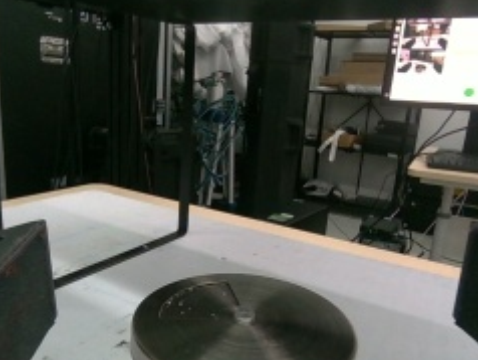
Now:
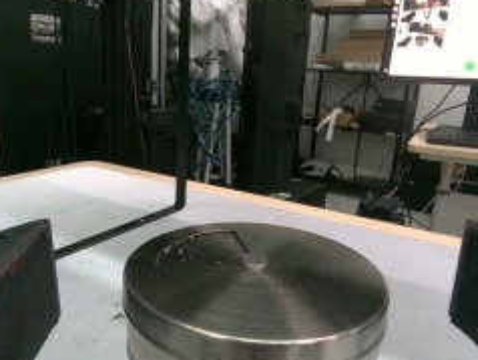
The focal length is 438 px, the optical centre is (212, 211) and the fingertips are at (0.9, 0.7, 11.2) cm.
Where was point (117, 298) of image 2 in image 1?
[121, 326]
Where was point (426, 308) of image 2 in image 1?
[417, 339]
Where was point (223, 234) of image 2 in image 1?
[218, 286]
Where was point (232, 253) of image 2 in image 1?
[225, 306]
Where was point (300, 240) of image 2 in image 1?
[285, 292]
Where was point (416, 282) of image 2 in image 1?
[409, 313]
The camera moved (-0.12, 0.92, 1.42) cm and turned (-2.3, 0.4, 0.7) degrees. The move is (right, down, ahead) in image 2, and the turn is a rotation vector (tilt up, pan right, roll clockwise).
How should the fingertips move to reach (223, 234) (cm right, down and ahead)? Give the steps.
Same point in image 1: (218, 286)
Lens distortion: small
Without the rotation = (218, 286) rotated by (2.3, -0.4, -0.7) degrees = (216, 268)
Shift in y = 268 − 234 = 34 px
Pixels from centre = 268 − 211 = 57 px
Depth = (focal length × move down − pixels from centre × move ahead) / shift = (438 × 0.92 − 57 × 1.42) / 34 = (402.96 − 80.94) / 34 = 322.02 / 34 = 9.5 cm
Right of the camera = (x − centre x) × depth / focal length = (223 − 212) × 9.5 / 438 = 0.2 cm
Down from the camera = (y − centre y) × depth / focal length = (234 − 211) × 9.5 / 438 = 0.5 cm
From the fingertips = (right, down, depth) − fingertips = (0.2, 0.5, 9.5) − (0.9, 0.7, 11.2) = (-0.7, -0.2, -1.7) cm
Would closing now pinch that exact spot? yes
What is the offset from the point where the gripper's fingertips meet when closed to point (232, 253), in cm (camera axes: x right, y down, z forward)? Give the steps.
Same point in image 1: (225, 306)
Lens distortion: small
Without the rotation = (225, 306) rotated by (2.3, -0.4, -0.7) degrees = (223, 288)
Shift in y = 288 − 253 = 35 px
Pixels from centre = 288 − 211 = 77 px
Depth = (focal length × move down − pixels from centre × move ahead) / shift = (438 × 0.92 − 77 × 1.42) / 35 = (402.96 − 109.34) / 35 = 293.62 / 35 = 8.4 cm
Right of the camera = (x − centre x) × depth / focal length = (232 − 212) × 8.4 / 438 = 0.4 cm
Down from the camera = (y − centre y) × depth / focal length = (253 − 211) × 8.4 / 438 = 0.8 cm
From the fingertips = (right, down, depth) − fingertips = (0.4, 0.8, 8.4) − (0.9, 0.7, 11.2) = (-0.5, 0.1, -2.8) cm
Would closing now pinch that exact spot? maybe
